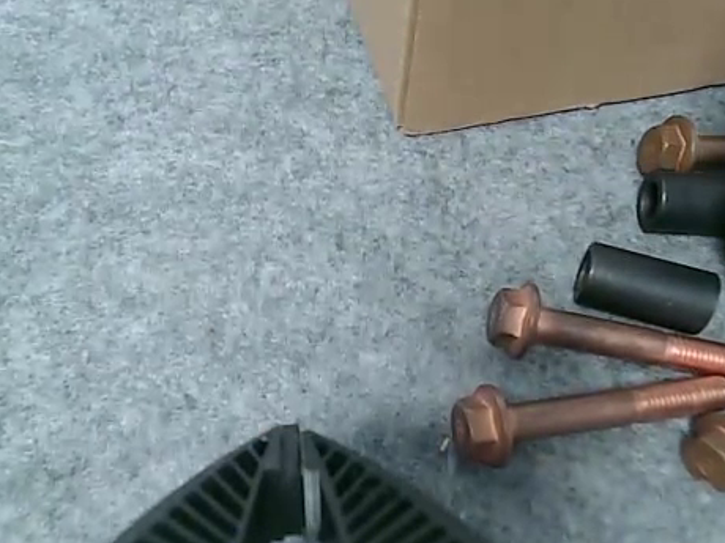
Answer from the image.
width across the sleeves - 1.8 centimetres
the sleeves depth - 19.0 centimetres
